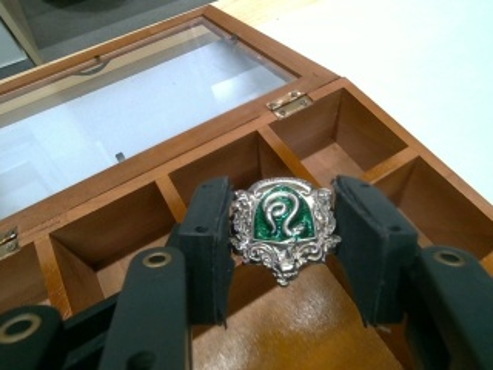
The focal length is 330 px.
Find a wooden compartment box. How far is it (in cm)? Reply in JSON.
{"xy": [108, 218], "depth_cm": 17.6}
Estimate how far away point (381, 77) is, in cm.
29.0
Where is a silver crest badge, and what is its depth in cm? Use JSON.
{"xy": [282, 238], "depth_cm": 8.4}
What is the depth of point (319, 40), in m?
0.323
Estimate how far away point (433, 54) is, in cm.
30.4
